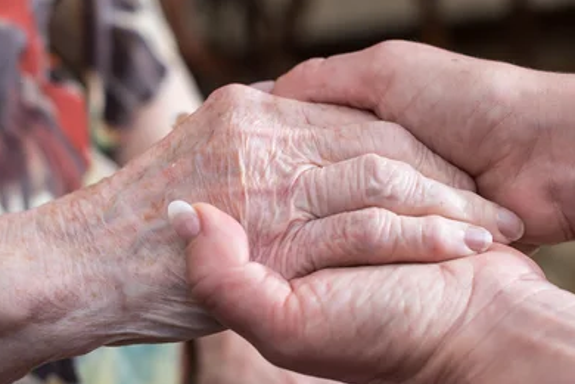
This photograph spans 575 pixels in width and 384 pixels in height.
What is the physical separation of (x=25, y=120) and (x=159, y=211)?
273 millimetres

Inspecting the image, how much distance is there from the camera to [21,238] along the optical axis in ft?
2.36

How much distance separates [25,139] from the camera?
95 centimetres

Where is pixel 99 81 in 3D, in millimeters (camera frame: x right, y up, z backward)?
(-197, 115, -1070)

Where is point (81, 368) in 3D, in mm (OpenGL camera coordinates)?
(-176, -151, -879)

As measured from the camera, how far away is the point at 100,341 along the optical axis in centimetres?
74

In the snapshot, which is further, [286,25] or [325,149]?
[286,25]

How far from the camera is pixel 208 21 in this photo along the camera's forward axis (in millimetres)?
3653

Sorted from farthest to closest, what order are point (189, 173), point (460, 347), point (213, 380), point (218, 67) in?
1. point (218, 67)
2. point (213, 380)
3. point (189, 173)
4. point (460, 347)

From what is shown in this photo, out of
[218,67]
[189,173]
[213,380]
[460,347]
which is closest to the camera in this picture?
[460,347]

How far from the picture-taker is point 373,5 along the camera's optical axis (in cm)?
371

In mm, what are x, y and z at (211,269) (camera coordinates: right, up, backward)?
(-52, -53, -697)

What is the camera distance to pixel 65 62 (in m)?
1.17

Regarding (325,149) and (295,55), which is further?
(295,55)

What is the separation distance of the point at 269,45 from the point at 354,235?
284 centimetres

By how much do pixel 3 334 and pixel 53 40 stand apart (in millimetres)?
523

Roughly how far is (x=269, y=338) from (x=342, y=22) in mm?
3148

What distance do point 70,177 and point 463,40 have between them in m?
2.93

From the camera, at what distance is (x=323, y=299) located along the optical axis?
0.68 meters

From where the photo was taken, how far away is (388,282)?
0.70 m

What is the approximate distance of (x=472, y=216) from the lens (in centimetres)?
79

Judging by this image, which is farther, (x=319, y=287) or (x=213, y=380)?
(x=213, y=380)

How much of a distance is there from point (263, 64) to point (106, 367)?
270cm
